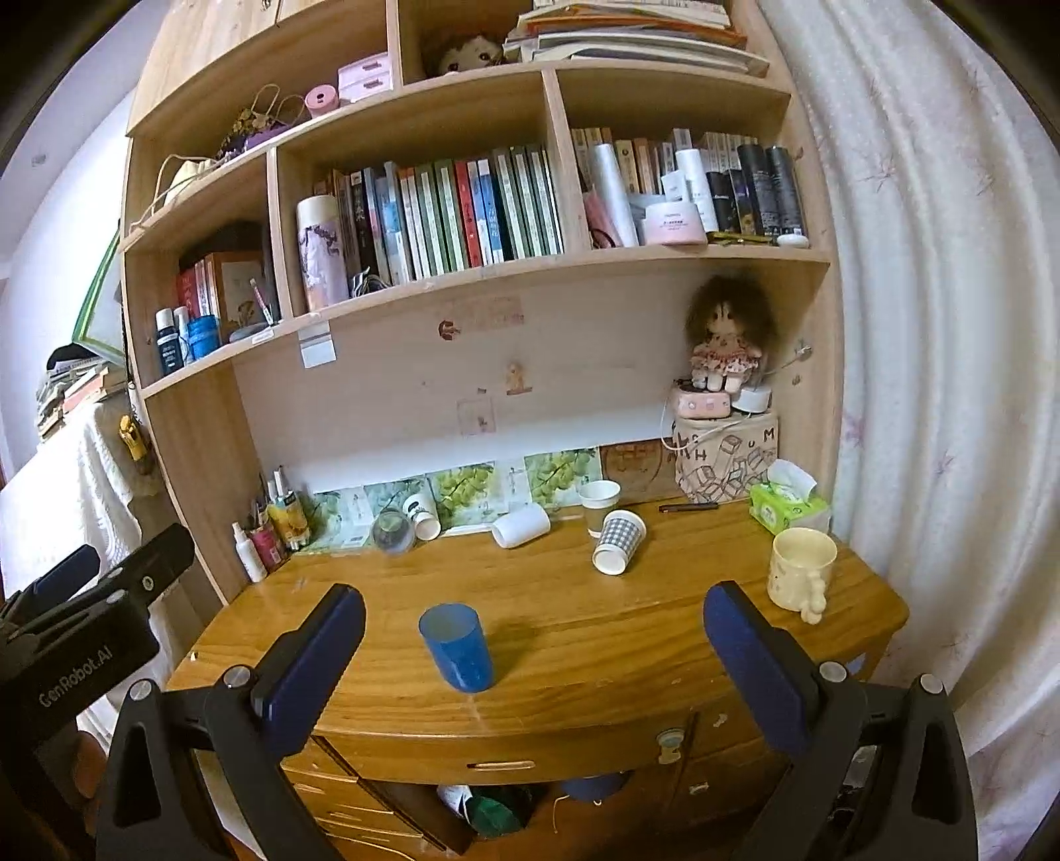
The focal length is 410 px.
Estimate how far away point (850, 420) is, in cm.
50.4
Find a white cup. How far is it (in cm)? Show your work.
Pixel: (421, 509)
Endpoints: (413, 494), (435, 538)
Size in the image = sqrt((435 - 413)**2 + (538 - 494)**2) = 49 px
True size ~ 10.0 cm
Distance = focal length * true size / size in the image = 410 * 10.0 / 49 = 83.7 cm
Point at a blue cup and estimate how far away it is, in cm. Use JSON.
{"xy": [450, 629], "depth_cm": 40.0}
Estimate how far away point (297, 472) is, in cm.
83.8
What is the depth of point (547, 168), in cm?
50.1
